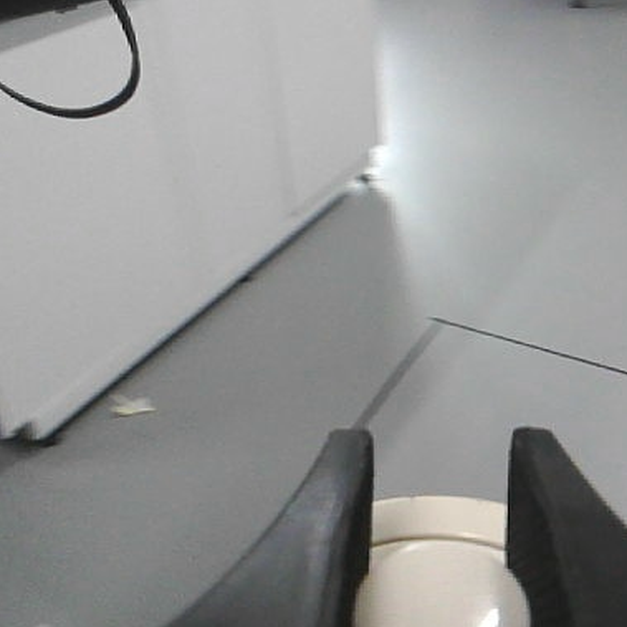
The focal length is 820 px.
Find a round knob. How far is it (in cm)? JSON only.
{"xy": [440, 622], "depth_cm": 7.5}
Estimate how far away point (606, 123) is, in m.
2.758
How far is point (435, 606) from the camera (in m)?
0.077
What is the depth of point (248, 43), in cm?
160.7
